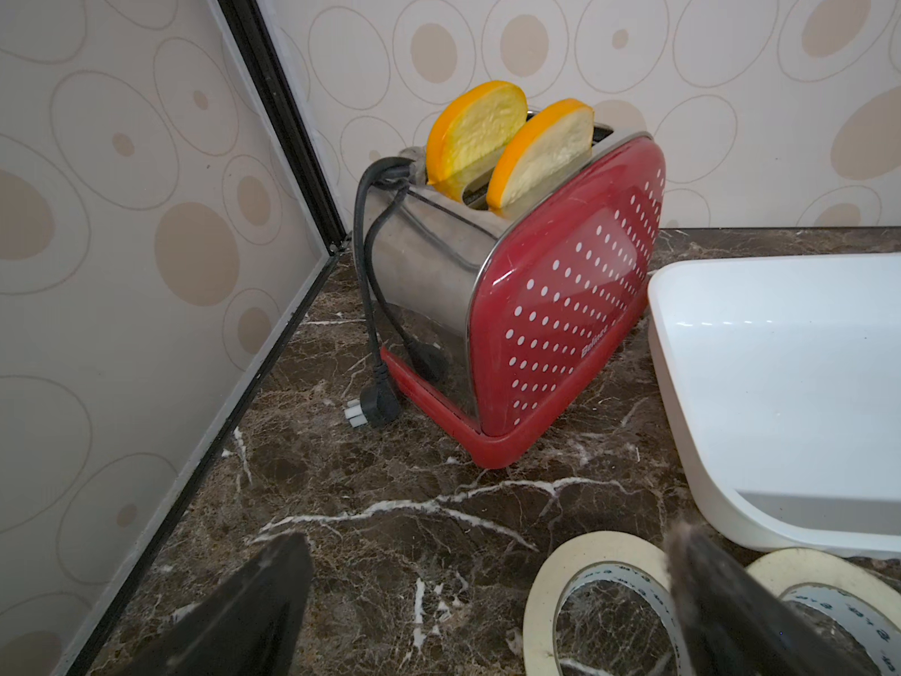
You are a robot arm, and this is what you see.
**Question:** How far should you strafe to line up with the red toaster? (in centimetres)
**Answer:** Right 1.3 cm

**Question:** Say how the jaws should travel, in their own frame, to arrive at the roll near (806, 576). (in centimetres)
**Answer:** Right 19.5 cm / down 13.9 cm / forward 8.3 cm

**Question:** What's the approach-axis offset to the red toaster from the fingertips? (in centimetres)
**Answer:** Roughly 15.0 cm

